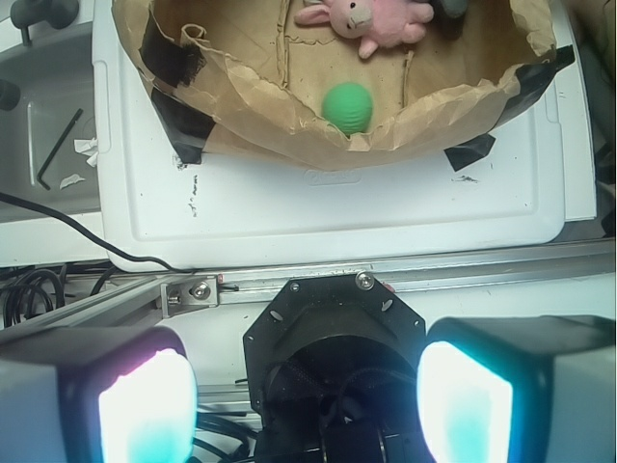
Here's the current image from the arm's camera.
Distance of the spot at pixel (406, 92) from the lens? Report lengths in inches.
It's about 10.8 in away.
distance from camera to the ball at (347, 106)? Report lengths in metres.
It's roughly 0.256 m from the lens.
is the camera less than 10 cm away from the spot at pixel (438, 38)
No.
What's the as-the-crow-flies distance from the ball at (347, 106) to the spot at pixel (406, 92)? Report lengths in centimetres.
About 6.3 cm.
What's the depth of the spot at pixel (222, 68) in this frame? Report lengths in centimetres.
Approximately 15.5 cm.
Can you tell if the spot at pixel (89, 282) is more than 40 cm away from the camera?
No.
